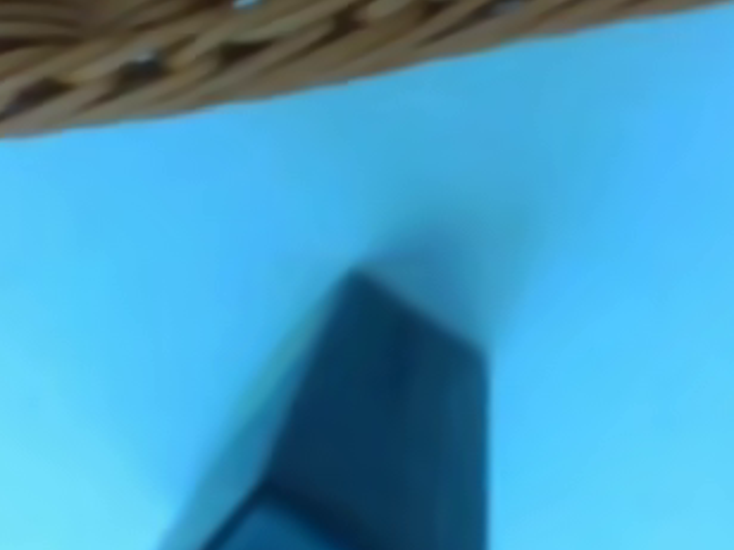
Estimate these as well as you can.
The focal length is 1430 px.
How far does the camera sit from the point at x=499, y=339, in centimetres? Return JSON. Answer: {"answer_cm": 27.1}
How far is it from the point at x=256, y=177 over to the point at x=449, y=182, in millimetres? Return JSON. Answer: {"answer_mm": 36}
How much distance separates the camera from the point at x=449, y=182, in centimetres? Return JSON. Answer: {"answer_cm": 26.5}
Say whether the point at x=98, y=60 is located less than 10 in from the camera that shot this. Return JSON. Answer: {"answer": true}
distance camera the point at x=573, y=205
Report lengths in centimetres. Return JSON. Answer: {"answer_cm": 26.5}
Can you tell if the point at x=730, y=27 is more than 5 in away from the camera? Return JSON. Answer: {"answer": true}
